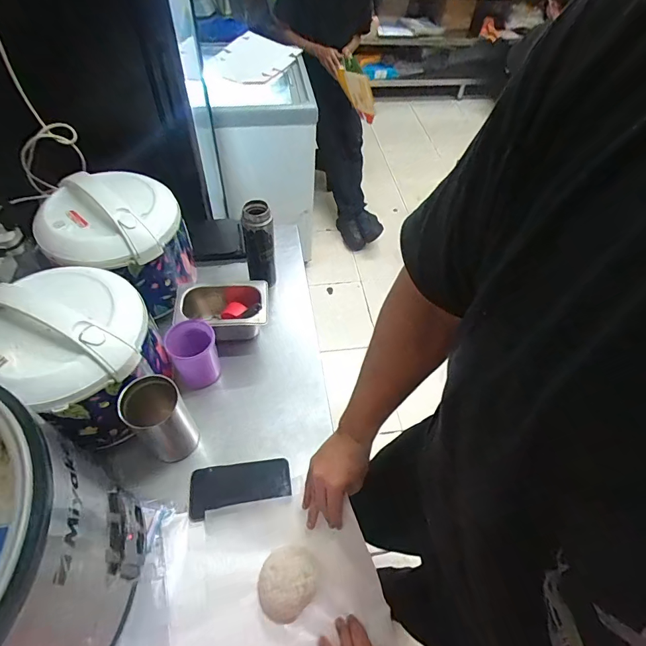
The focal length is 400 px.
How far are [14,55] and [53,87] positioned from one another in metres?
0.137

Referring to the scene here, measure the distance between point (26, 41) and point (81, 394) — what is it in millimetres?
724

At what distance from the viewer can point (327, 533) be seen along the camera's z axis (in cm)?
62.1

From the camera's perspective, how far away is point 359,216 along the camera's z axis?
2.170 m

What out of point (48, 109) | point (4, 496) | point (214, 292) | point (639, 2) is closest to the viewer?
point (639, 2)

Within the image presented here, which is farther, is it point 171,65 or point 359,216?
point 359,216

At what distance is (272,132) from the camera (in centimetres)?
147.8

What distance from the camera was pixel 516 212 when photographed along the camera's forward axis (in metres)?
0.252

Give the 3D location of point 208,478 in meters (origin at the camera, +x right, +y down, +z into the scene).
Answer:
(-0.195, 0.264, 0.679)

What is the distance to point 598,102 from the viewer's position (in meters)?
0.204

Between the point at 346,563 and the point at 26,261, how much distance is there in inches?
39.67

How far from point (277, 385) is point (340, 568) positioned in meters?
0.340

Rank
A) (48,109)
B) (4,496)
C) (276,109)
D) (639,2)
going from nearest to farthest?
(639,2) → (4,496) → (48,109) → (276,109)

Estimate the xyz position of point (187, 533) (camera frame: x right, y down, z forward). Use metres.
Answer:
(-0.213, 0.331, 0.632)

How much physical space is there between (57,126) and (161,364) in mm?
542

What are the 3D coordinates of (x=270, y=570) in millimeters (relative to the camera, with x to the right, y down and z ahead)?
(-77, 361, 585)

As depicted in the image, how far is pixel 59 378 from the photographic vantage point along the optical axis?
549 mm

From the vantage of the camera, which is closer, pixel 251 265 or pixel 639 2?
pixel 639 2

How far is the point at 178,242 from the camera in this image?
0.790 metres

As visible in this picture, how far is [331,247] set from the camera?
81.54 inches

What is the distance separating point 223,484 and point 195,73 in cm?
185.4

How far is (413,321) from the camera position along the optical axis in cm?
47.7

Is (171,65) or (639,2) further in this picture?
(171,65)
